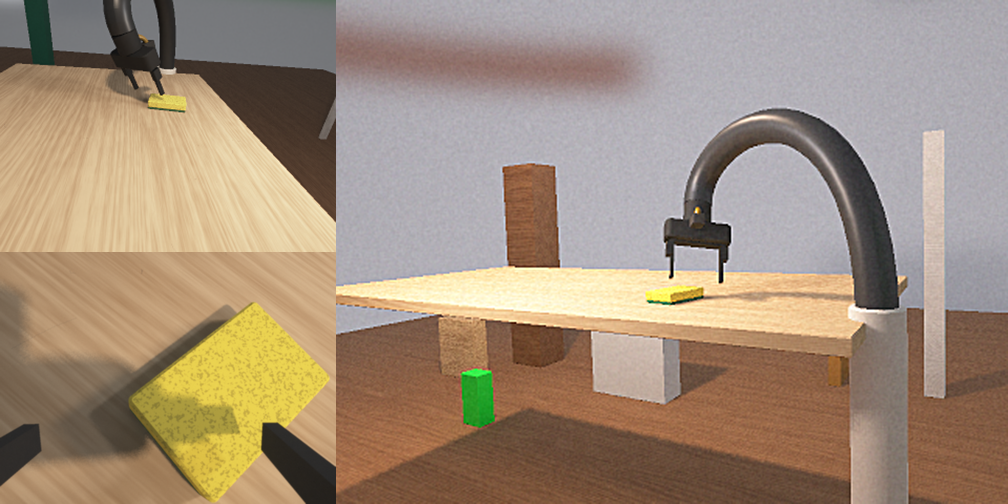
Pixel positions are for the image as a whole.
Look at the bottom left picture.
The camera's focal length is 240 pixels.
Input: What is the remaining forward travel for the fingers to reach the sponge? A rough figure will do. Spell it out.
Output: One inch.
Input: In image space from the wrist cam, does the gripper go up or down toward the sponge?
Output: Up.
